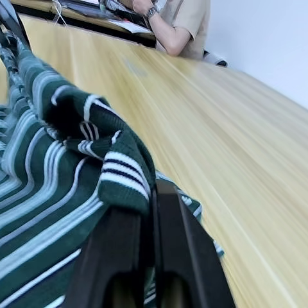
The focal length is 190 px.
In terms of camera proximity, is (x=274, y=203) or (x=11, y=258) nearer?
(x=11, y=258)

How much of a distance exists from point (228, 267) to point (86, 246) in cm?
16.4

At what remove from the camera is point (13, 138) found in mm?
187

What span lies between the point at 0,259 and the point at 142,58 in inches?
28.05

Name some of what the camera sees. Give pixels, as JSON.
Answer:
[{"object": "fabric", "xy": [54, 167]}]

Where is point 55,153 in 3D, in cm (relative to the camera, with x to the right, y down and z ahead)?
(-8.8, 0.0, 17.2)

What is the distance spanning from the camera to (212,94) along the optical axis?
58.5 centimetres

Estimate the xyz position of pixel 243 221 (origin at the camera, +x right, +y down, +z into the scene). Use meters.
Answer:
(0.102, 0.078, 0.223)

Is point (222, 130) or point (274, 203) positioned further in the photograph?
point (222, 130)

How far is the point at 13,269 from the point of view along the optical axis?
0.123 m

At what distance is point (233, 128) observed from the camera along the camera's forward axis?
428 millimetres

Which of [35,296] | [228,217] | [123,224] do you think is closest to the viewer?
[123,224]

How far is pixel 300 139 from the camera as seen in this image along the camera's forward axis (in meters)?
0.470

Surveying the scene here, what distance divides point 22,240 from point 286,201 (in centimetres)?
31.3

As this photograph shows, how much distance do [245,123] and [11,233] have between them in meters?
0.474

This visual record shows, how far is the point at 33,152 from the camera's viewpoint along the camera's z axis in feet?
0.572

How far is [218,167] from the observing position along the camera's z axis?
29.9 centimetres

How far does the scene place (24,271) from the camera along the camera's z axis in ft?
0.403
